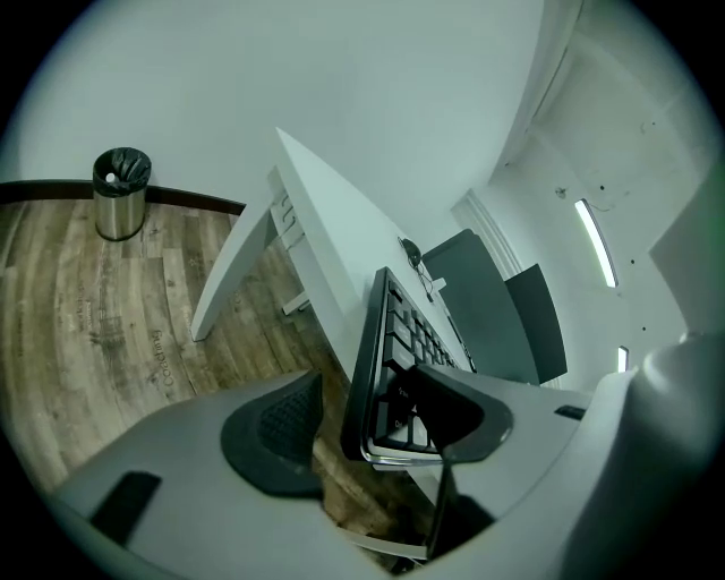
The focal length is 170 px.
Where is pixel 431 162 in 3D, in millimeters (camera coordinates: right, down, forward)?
(656, -1258, 1439)

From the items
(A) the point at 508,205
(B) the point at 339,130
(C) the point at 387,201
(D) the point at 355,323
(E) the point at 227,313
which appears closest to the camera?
(D) the point at 355,323

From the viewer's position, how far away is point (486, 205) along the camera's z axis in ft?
8.85

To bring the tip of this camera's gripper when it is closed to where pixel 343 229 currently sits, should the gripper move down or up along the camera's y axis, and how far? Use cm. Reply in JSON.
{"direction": "up", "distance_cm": 12.0}

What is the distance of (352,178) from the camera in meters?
1.23

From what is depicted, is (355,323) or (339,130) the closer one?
(355,323)

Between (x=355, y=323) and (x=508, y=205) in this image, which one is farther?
(x=508, y=205)

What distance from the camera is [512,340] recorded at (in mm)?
534

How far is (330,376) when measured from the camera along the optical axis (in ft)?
3.17

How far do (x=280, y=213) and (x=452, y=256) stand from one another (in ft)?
2.00

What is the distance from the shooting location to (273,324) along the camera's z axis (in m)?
0.84

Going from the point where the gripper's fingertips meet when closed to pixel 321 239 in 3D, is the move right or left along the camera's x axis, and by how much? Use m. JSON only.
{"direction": "left", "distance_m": 0.049}

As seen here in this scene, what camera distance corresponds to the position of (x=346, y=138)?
85.9 centimetres

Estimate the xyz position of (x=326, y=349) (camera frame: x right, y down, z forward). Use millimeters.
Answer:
(-250, 400, 1059)

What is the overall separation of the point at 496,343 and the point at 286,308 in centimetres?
103.6

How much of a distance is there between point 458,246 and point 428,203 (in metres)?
2.16

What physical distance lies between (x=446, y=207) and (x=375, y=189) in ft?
6.79

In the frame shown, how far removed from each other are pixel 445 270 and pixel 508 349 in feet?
1.35

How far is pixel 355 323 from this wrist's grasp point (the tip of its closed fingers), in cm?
4.4

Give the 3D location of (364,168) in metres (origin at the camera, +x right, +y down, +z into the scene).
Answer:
(-0.011, -0.928, 1.175)

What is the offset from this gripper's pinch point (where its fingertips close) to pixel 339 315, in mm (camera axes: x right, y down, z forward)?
(-34, -26, 59)

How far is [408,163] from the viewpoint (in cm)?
133.0

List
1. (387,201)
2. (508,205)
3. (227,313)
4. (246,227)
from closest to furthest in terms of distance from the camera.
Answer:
(246,227)
(227,313)
(387,201)
(508,205)

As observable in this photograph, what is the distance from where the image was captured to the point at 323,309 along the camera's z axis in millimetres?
180

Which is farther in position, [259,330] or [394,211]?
[394,211]

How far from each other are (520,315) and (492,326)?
0.732 feet

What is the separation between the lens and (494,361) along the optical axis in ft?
1.87
